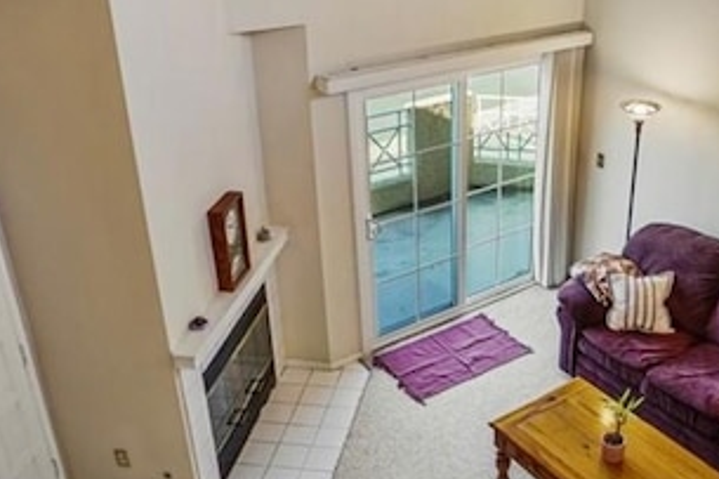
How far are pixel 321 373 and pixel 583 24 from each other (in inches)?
115

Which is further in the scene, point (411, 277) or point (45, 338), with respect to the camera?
point (411, 277)

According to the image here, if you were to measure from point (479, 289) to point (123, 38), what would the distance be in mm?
3236

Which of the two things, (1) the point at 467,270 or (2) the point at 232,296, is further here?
(1) the point at 467,270

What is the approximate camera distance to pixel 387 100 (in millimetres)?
4651

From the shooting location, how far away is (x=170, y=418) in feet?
12.6

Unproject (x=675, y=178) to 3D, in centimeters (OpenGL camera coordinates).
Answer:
(206, 40, -482)

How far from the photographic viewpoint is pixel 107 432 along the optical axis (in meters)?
3.99

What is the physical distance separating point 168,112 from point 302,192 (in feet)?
3.94

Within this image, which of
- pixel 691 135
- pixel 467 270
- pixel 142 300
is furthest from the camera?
pixel 467 270

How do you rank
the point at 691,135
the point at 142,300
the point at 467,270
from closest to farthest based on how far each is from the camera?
the point at 142,300 < the point at 691,135 < the point at 467,270

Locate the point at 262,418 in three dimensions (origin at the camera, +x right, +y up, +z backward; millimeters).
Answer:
(-528, -1035, -4706)

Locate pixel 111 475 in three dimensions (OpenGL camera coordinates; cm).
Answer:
(-116, -114, -410)

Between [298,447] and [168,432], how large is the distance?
2.73 ft

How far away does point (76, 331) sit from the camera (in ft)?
12.4

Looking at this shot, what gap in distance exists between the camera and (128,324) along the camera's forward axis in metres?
3.67

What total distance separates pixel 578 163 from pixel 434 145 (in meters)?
1.33

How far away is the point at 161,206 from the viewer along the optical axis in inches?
139

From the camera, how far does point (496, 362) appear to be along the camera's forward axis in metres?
4.98

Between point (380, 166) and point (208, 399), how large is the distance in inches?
66.3

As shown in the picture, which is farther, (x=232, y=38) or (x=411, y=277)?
(x=411, y=277)

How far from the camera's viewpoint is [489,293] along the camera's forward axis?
18.6 ft

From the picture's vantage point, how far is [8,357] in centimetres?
371
